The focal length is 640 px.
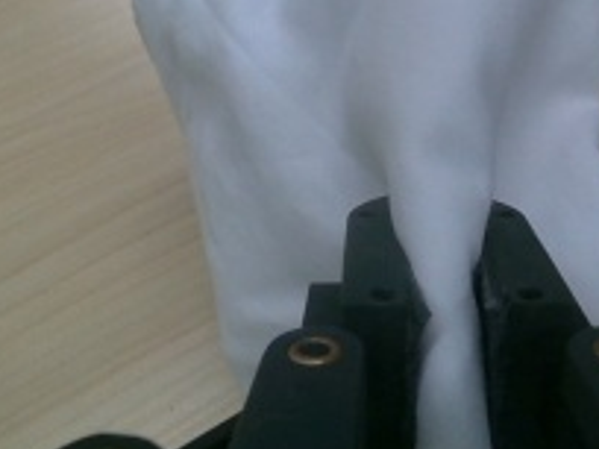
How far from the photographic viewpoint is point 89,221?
0.232 meters

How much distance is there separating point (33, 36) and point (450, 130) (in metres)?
0.240

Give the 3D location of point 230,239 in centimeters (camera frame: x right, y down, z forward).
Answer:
(-1.4, 0.3, 14.1)

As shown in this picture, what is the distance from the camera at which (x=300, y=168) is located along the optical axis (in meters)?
0.131

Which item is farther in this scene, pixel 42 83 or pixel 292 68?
pixel 42 83

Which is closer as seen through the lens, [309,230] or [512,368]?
[512,368]

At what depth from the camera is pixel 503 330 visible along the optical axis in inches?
2.95

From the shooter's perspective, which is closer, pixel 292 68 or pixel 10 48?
pixel 292 68

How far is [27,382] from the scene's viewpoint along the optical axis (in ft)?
0.668

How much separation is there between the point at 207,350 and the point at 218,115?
90 mm

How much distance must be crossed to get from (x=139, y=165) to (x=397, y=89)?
0.539 feet

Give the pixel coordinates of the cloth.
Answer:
(394, 48)

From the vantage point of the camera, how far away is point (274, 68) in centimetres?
13.7

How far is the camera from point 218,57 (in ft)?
0.456

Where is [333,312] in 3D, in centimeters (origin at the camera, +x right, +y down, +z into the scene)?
(0.5, 1.1, 8.2)

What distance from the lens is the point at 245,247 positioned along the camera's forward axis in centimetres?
13.9

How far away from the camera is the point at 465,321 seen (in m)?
0.084
